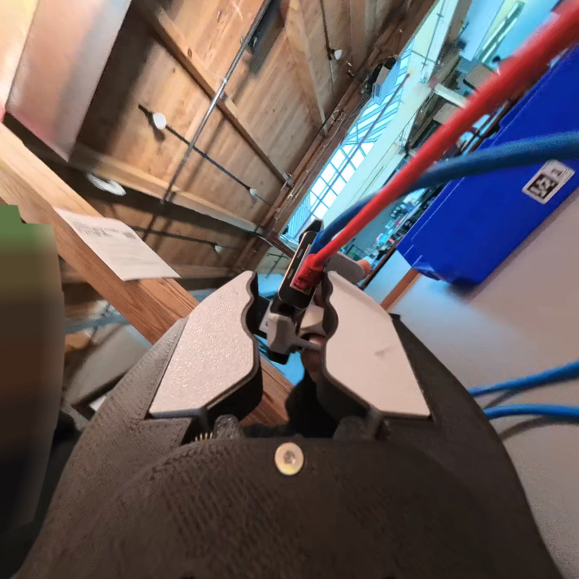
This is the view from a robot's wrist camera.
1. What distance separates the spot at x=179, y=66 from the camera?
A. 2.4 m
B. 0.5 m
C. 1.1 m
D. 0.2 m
A
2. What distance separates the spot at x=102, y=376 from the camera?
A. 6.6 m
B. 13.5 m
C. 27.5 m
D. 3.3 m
D
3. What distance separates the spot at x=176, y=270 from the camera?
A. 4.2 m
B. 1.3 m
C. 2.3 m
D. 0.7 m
A
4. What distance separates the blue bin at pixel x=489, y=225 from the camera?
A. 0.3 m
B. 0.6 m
A
